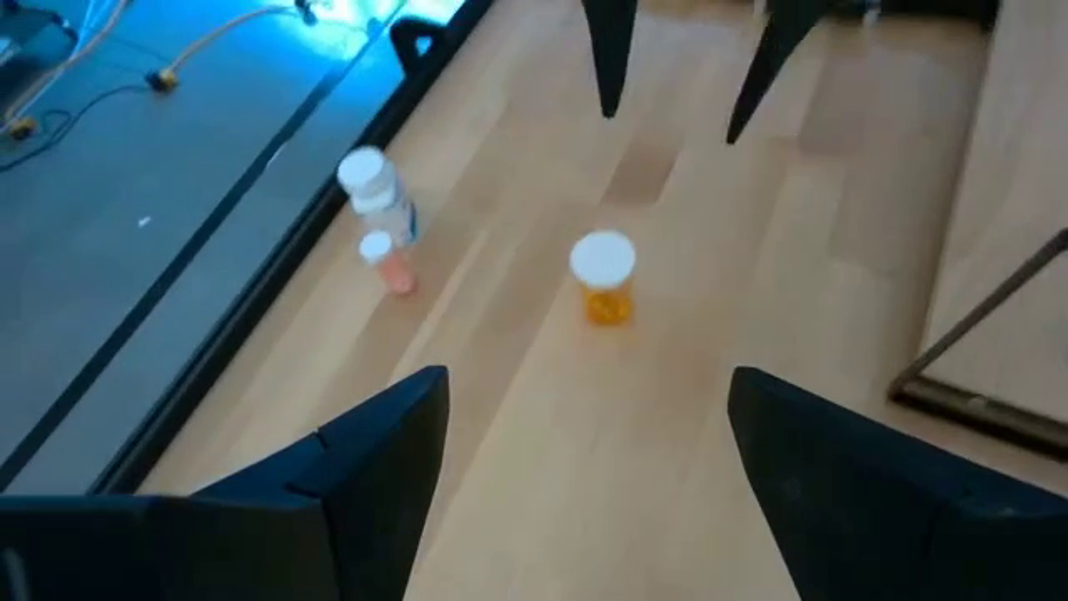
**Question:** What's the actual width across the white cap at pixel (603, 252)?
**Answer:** 1.7 inches

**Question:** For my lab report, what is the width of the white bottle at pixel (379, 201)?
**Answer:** Best guess: 1.8 inches.

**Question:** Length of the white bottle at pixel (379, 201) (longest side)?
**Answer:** Probably 3.6 inches.

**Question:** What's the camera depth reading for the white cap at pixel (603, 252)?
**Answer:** Approximately 14.8 inches.

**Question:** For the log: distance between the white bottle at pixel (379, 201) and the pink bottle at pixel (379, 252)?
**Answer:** I get 2.0 inches.

